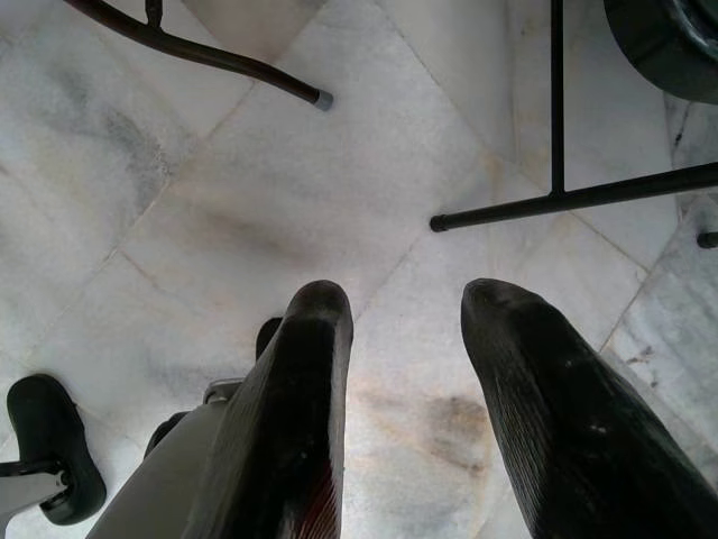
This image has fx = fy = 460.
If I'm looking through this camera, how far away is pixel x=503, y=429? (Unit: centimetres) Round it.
roughly 8 centimetres
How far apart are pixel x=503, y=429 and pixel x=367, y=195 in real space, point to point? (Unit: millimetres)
roughly 584 millimetres
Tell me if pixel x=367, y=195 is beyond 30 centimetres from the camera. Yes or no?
yes
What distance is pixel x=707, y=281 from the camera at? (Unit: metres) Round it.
roughly 0.70 metres
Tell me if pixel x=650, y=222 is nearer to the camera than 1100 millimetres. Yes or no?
yes
